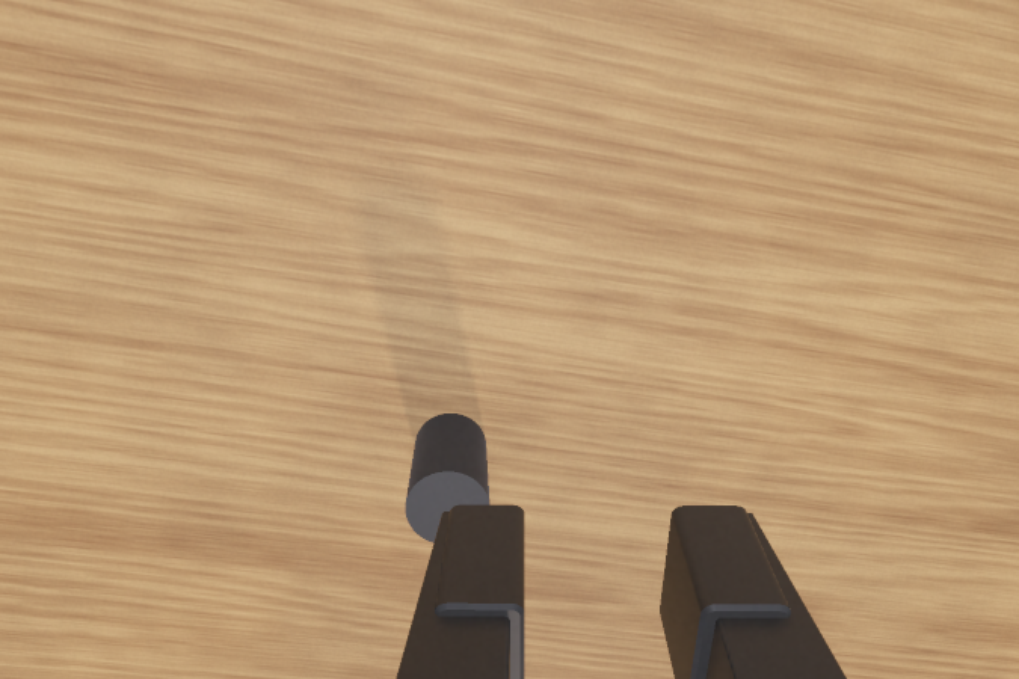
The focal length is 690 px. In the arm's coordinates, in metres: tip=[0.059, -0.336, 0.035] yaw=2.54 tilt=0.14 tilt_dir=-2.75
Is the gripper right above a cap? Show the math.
Cap: at (446, 471)
Going straight down, the gripper lands at: (538, 366)
Offset right in the image ~ -0.022 m
Offset up in the image ~ -0.012 m
Image right, in the arm's axes = (cos(yaw), sin(yaw)) = (cos(2.54), sin(2.54)) = (-0.824, 0.566)
Image up, in the arm's axes = (-sin(yaw), cos(yaw)) = (-0.566, -0.824)
Move = offset right * image right + offset up * image up = -0.022 * (-0.824, 0.566) + (-0.012) * (-0.566, -0.824) = (0.025, -0.003) m
Target = tip + move = (0.059, -0.336) + (0.025, -0.003) = (0.084, -0.339) m
Distance to move = sqrt(0.025**2 + (-0.003)**2) = 0.025 m
Lined up (within 0.02 m)? 0.025 >= 0.02, so no
